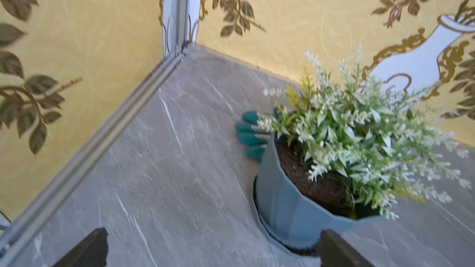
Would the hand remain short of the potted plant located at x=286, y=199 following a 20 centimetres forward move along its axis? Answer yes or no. no
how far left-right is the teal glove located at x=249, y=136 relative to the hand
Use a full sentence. Relative to the jaws, the side-to-side position of the teal glove located at x=249, y=136 is 7.3 centimetres to the right.
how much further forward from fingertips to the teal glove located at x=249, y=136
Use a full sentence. In the pointing direction, the distance still to close between the jaws and the teal glove located at x=249, y=136 is 26.8 centimetres.
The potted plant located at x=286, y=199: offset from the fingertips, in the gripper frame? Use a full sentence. In the tool frame, the offset from the fingertips to the potted plant located at x=286, y=199 is 8.0 centimetres to the right, 8.3 centimetres down and 10.3 centimetres forward.
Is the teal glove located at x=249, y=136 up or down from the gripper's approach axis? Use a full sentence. To aim directly at the teal glove located at x=249, y=136, the end effector must shift, in its own frame, down.
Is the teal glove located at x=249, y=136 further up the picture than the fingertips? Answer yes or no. Yes.
